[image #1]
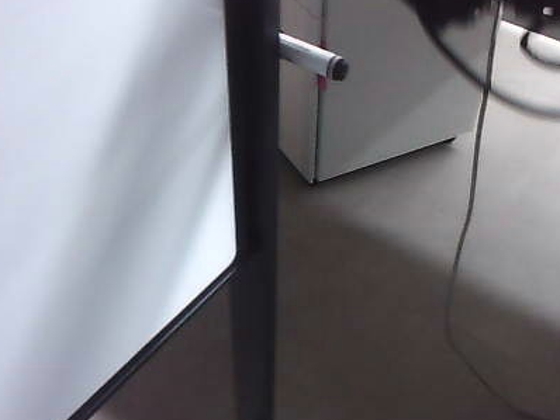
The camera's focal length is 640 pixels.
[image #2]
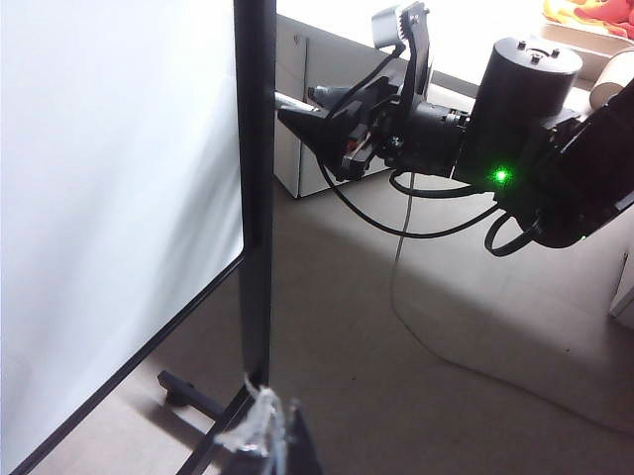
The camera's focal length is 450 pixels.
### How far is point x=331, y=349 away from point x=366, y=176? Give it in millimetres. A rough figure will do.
approximately 813 mm

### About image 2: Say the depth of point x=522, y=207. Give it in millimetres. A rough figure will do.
approximately 340 mm

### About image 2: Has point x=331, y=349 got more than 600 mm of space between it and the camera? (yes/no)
yes

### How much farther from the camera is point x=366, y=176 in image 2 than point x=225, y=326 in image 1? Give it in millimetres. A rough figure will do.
455 mm

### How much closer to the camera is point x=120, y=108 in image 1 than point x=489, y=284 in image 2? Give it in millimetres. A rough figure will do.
1101 mm

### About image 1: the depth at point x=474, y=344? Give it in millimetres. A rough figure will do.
approximately 1302 mm

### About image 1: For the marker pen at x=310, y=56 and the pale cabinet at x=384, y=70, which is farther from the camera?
the pale cabinet

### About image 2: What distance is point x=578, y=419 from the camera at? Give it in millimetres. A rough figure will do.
approximately 1155 mm

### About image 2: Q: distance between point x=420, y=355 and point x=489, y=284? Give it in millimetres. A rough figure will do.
approximately 384 mm

